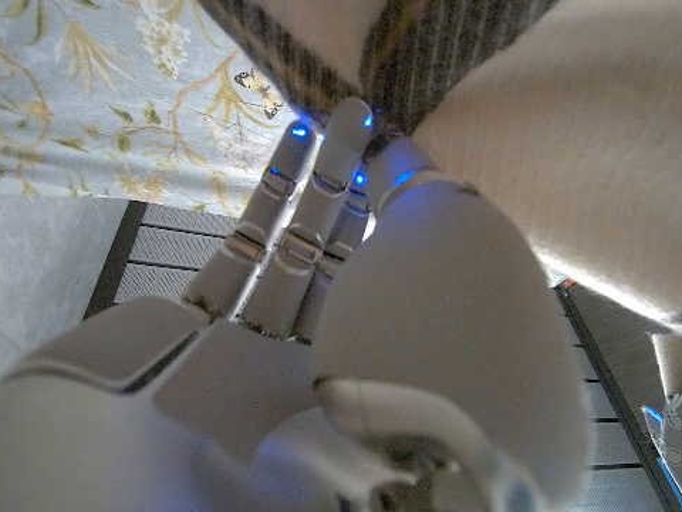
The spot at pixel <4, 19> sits 44.8 cm from the camera.
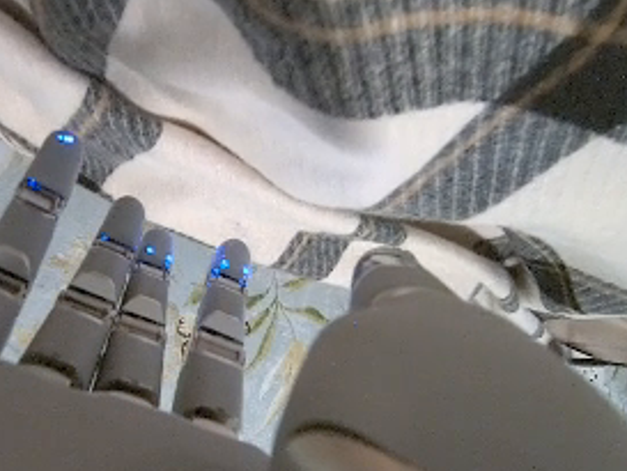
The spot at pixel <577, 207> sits 23.5 cm from the camera.
